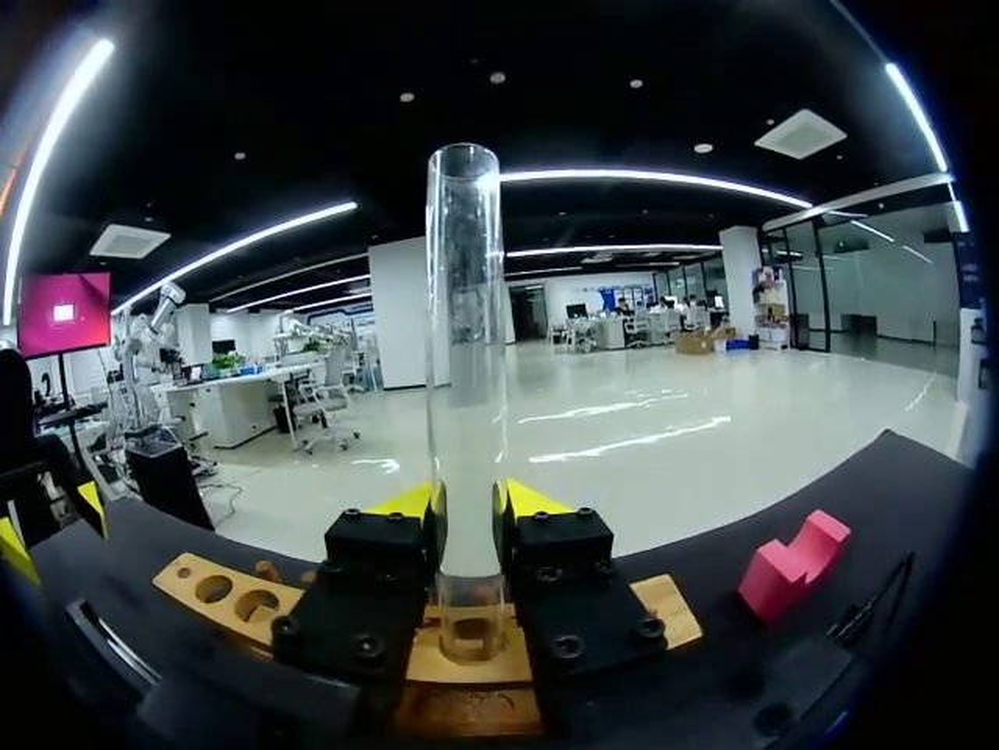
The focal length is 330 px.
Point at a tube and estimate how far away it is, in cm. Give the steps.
Position in the image: (465, 332)
Edge pixels: (428, 403), (505, 402)
Size in pixels = √((505 − 428)² + (403 − 402)²) = 77 px
Real size ≈ 2.1 cm
Distance from the camera = focal length × real size ÷ size in pixels = 330 × 2.1 ÷ 77 = 9.0 cm
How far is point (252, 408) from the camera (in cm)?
298.1
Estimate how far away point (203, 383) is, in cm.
258.0
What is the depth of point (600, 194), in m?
3.876
